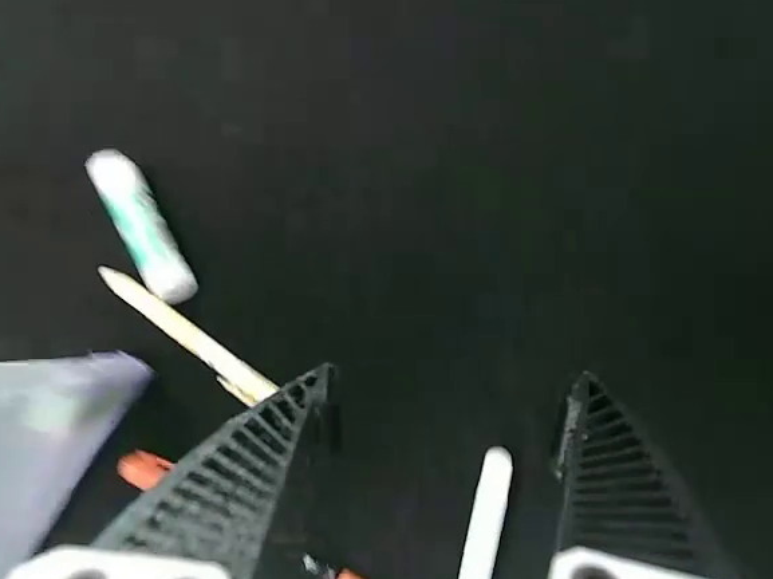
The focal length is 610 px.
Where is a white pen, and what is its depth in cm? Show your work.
Position in the image: (480, 528)
Edge pixels: (467, 530), (500, 535)
Span in the image = √((500 − 467)² + (535 − 530)²) = 33 px
Physical span ≈ 1.4 cm
Distance from the camera = focal length × physical span ÷ span in the image = 610 × 1.4 ÷ 33 = 25.9 cm
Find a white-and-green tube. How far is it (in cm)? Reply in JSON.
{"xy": [142, 229], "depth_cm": 31.4}
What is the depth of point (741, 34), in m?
0.277
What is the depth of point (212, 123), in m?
0.344
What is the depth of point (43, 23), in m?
0.393
